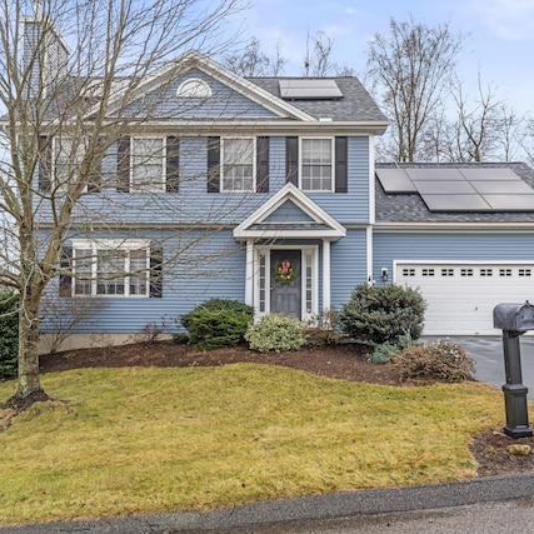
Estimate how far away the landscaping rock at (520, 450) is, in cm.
394.3
